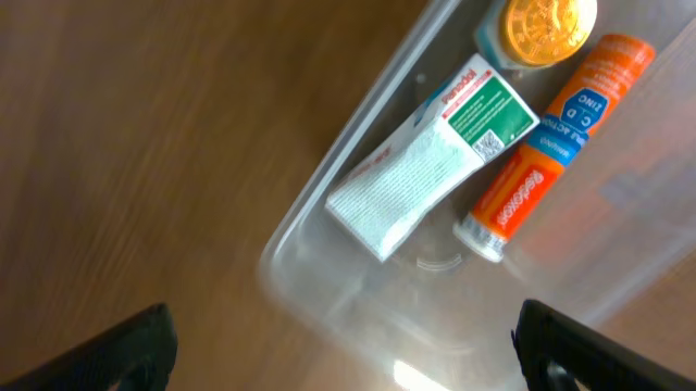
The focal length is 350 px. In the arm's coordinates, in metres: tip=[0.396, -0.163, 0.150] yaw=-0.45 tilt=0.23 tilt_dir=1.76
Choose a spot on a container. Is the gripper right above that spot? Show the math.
Container: at (419, 310)
Going straight down, the gripper lands at: (375, 198)
Error right in the image ≈ 0.034 m
Error up in the image ≈ -0.100 m
Image right, in the arm's axes = (cos(yaw), sin(yaw)) = (cos(-0.45), sin(-0.45)) = (0.900, -0.435)
Image up, in the arm's axes = (-sin(yaw), cos(yaw)) = (0.435, 0.900)
Move = error right × image right + error up × image up = 0.034 × (0.900, -0.435) + (-0.100) × (0.435, 0.900) = (-0.013, -0.105) m
Goal = tip + move = (0.396, -0.163) + (-0.013, -0.105) = (0.383, -0.268) m
Distance to move = √((-0.013)² + (-0.105)²) = 0.106 m
Lined up (within 0.02 m)? 0.106 ≥ 0.02, so no
